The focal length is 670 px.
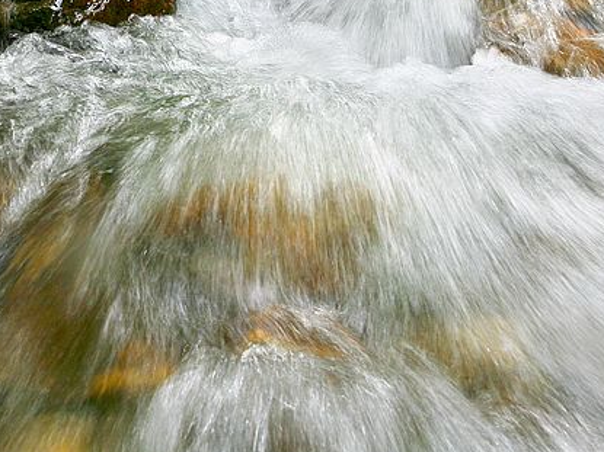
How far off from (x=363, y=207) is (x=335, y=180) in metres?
0.16

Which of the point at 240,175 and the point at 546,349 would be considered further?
the point at 240,175

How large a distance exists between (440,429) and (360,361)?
30 centimetres

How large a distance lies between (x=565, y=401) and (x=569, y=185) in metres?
1.18

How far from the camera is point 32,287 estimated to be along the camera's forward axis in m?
2.16

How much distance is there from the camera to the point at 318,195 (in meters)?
2.51

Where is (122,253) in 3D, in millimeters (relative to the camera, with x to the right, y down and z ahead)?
(-616, 92, 2246)

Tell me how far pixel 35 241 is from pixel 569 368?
1776mm

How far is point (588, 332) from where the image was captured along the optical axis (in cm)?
213

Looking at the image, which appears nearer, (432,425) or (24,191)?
(432,425)

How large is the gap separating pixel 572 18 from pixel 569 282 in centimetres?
265

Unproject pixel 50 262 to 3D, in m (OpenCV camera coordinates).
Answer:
(-0.87, 0.12, 2.24)

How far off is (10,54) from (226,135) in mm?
1491

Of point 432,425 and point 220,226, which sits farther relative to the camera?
point 220,226

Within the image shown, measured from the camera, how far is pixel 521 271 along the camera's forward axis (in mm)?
2365

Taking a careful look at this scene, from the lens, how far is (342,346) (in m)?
2.00

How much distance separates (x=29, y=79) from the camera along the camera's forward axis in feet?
10.7

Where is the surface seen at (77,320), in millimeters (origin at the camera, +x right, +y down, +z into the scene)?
(-690, 287, 2013)

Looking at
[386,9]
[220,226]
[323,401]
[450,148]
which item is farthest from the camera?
[386,9]

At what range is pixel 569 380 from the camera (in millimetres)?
1965

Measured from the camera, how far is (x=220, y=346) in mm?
1950

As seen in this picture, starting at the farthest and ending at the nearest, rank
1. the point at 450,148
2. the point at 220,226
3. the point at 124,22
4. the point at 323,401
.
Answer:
the point at 124,22 → the point at 450,148 → the point at 220,226 → the point at 323,401

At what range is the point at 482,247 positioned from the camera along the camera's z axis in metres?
2.45
